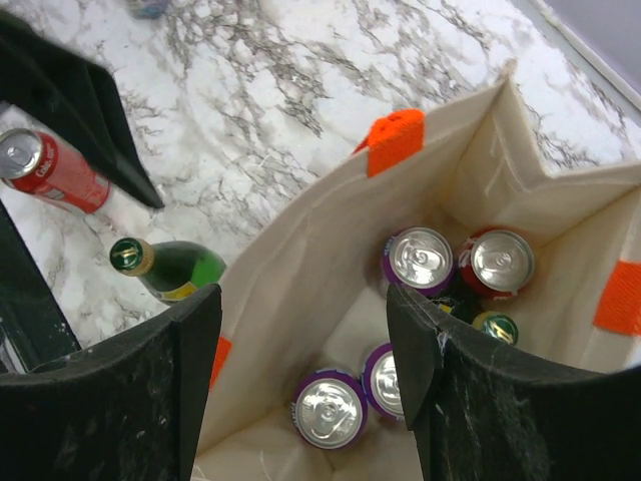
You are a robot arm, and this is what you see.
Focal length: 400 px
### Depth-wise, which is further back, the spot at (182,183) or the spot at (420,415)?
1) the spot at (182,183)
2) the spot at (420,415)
1) the spot at (182,183)

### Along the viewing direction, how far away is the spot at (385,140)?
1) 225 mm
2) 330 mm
1) 225 mm

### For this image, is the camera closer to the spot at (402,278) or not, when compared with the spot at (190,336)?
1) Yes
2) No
2) No

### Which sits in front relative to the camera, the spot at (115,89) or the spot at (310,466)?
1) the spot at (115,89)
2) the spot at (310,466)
1) the spot at (115,89)

